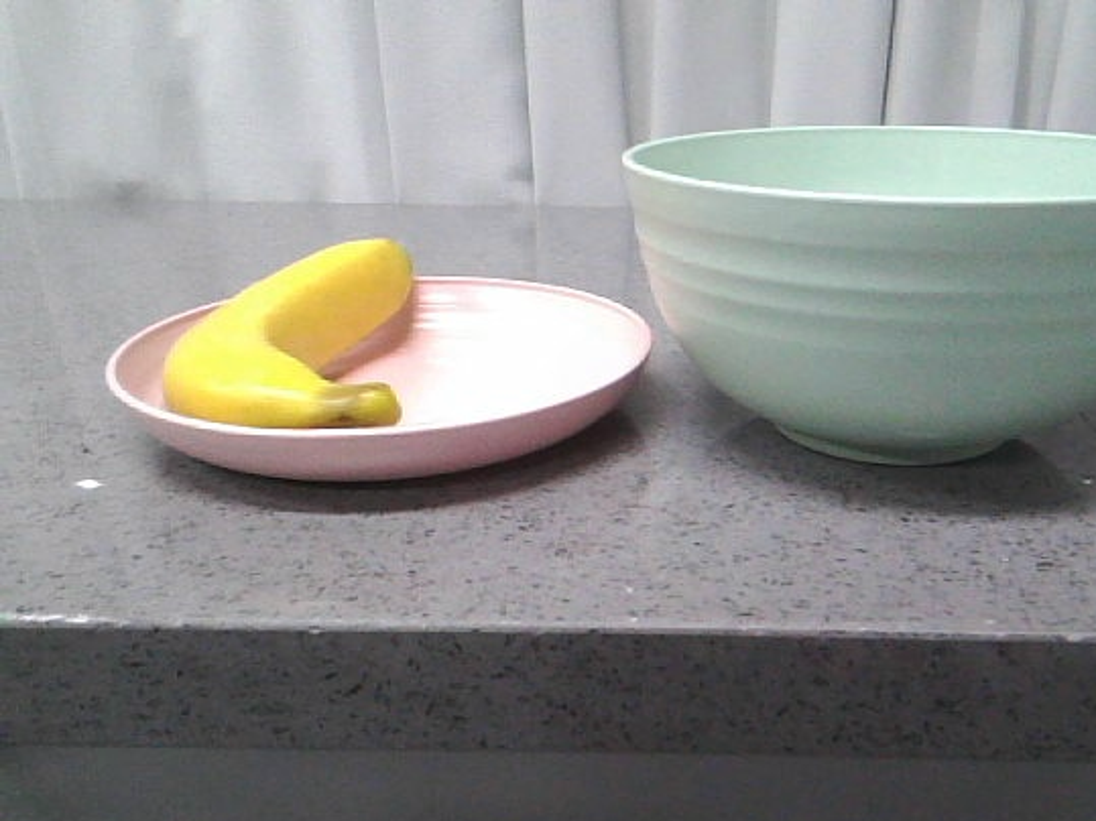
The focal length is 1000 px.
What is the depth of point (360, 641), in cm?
25.5
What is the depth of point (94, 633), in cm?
25.6
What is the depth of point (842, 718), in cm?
26.1
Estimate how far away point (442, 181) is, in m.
0.833
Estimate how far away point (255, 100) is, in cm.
81.6
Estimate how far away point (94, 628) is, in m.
0.256
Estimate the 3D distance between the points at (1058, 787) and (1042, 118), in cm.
68.4
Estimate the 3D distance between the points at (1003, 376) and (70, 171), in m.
0.840
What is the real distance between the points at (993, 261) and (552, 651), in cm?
15.2
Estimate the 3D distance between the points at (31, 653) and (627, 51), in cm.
71.4
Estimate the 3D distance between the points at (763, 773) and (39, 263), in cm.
86.3
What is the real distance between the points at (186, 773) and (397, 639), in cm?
9.5
